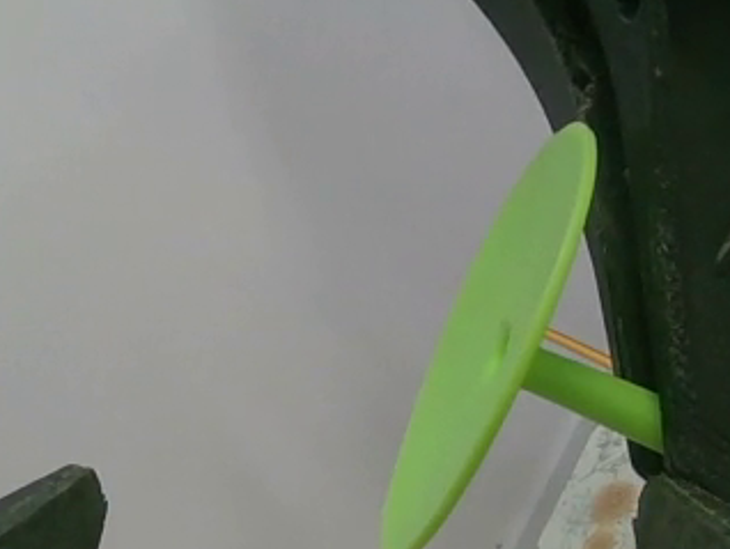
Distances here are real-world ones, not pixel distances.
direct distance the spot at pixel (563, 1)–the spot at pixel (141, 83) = 47 cm.
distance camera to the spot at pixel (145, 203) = 58 cm.
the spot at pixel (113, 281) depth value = 56 cm.
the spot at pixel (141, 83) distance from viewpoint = 59 cm.
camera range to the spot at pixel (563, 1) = 16 cm.
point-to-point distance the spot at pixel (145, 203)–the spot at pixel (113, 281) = 6 cm.
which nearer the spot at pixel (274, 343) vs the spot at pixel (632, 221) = The spot at pixel (632, 221).
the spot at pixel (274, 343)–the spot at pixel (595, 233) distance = 47 cm.
